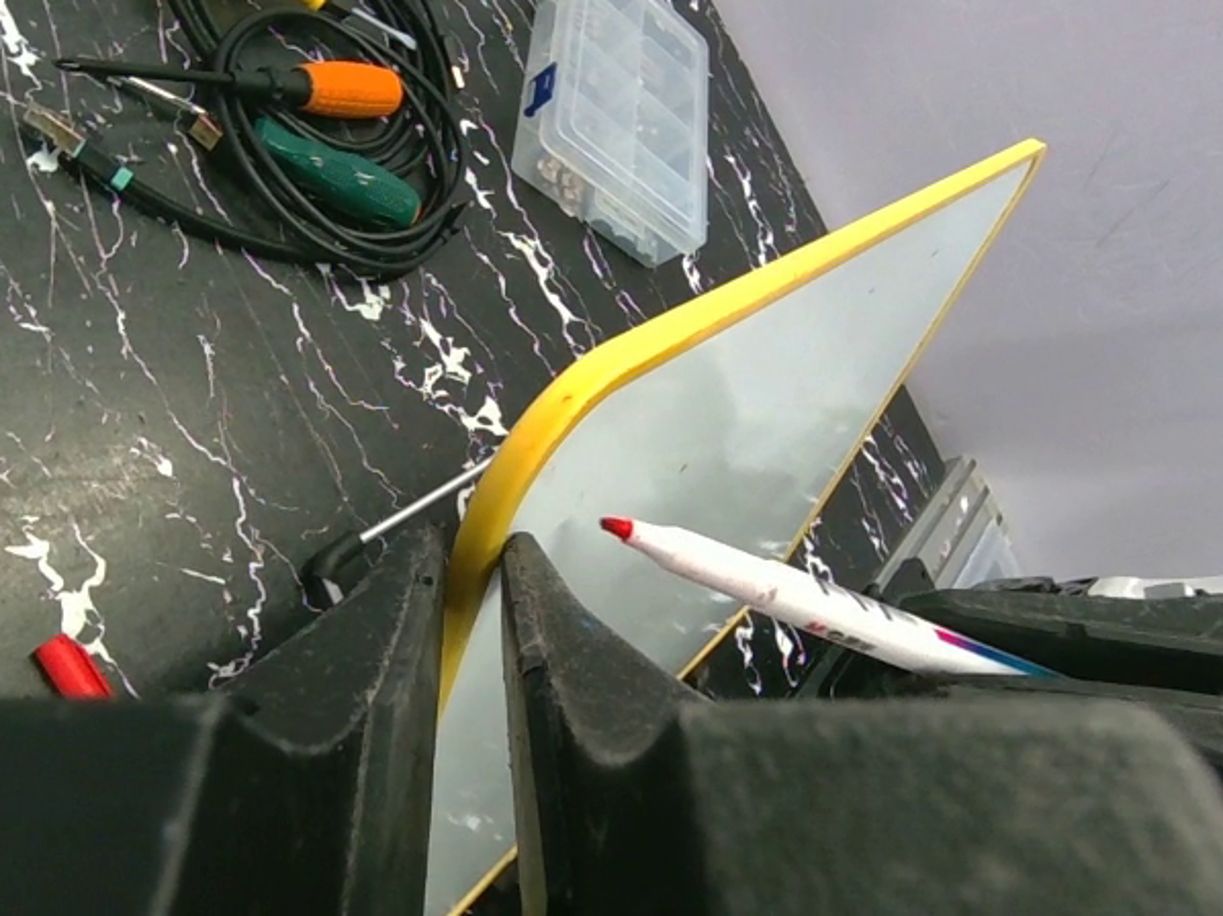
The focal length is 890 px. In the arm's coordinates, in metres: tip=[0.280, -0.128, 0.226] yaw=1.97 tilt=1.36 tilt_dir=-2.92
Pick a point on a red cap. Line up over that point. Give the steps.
Red cap: pixel (62, 655)
Spot straight below the gripper: (468, 539)
Error right in the picture ≈ -0.008 m
Error up in the picture ≈ 0.007 m, ignoring height (the point only appears below the landing spot because of the viewpoint)
Picture right, in the arm's axes = (cos(yaw), sin(yaw)) = (cos(1.97), sin(1.97)) = (-0.389, 0.921)
Picture up, in the arm's axes = (-sin(yaw), cos(yaw)) = (-0.921, -0.389)
Move = error right × picture right + error up × picture up = -0.008 × (-0.389, 0.921) + 0.007 × (-0.921, -0.389) = (-0.003, -0.010) m
New position = tip + move = (0.280, -0.128) + (-0.003, -0.010) = (0.277, -0.138) m
Distance to move = √((-0.003)² + (-0.010)²) = 0.010 m
Already lined up (within 0.02 m)? 0.010 < 0.02, so yes
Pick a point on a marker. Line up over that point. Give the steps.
Marker: pixel (845, 618)
Spot straight below the gripper: (468, 539)
Error right in the picture ≈ 0.062 m
Error up in the picture ≈ -0.010 m
Picture right, in the arm's axes = (cos(yaw), sin(yaw)) = (cos(1.97), sin(1.97)) = (-0.389, 0.921)
Picture up, in the arm's axes = (-sin(yaw), cos(yaw)) = (-0.921, -0.389)
Move = error right × picture right + error up × picture up = 0.062 × (-0.389, 0.921) + (-0.010) × (-0.921, -0.389) = (-0.015, 0.061) m
New position = tip + move = (0.280, -0.128) + (-0.015, 0.061) = (0.265, -0.067) m
Distance to move = √((-0.015)² + 0.061²) = 0.063 m
Already lined up (within 0.02 m)? 0.063 ≥ 0.02, so no
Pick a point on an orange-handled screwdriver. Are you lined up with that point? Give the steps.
Orange-handled screwdriver: pixel (344, 88)
Spot straight below the gripper: (468, 539)
Error right in the picture ≈ 0.064 m, ignoring height (the point only appears left of the landing spot because of the viewpoint)
Error up in the picture ≈ 0.281 m
Picture right, in the arm's axes = (cos(yaw), sin(yaw)) = (cos(1.97), sin(1.97)) = (-0.389, 0.921)
Picture up, in the arm's axes = (-sin(yaw), cos(yaw)) = (-0.921, -0.389)
Move = error right × picture right + error up × picture up = 0.064 × (-0.389, 0.921) + 0.281 × (-0.921, -0.389) = (-0.284, -0.050) m
New position = tip + move = (0.280, -0.128) + (-0.284, -0.050) = (-0.004, -0.178) m
Distance to move = √((-0.284)² + (-0.050)²) = 0.288 m
Lined up (within 0.02 m)? 0.288 ≥ 0.02, so no
